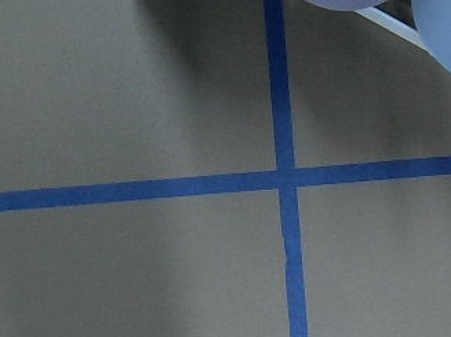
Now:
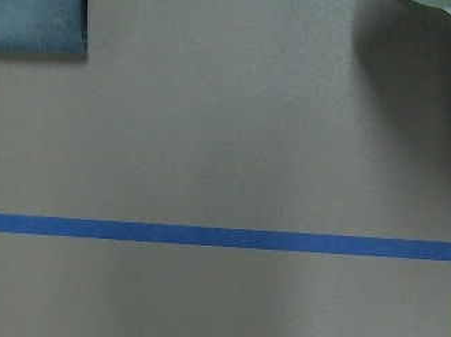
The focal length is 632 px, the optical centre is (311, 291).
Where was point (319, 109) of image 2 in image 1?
[111, 58]
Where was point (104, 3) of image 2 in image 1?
out of view
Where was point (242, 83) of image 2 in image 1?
[31, 42]
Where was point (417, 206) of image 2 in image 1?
[224, 141]
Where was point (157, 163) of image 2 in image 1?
out of view
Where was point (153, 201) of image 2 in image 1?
out of view
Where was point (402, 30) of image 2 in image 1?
out of view
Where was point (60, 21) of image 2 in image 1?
out of view
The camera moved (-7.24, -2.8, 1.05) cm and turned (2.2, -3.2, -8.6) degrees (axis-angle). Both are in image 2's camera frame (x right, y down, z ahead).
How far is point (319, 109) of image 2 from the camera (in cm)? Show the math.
Match in image 1: (111, 58)
Lens distortion: small
Corrected for the turn = (111, 58) rotated by (-2.2, 3.2, 8.6) degrees = (186, 64)
Disparity in x = 186 - 319 = -133 px
Pixels from centre = 186 - 311 = -125 px
Depth = (focal length * move right - pixels from centre * move ahead) / disparity = (632 * (-7.24) - (-125) * 1.05) / (-133) = (-4575.68 - (-131.25)) / (-133) = -4444.43 / (-133) = 33.4 cm
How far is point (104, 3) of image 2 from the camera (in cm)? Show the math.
Match in image 1: out of view, so can't triangulate
Estimated depth ~ 33.9 cm
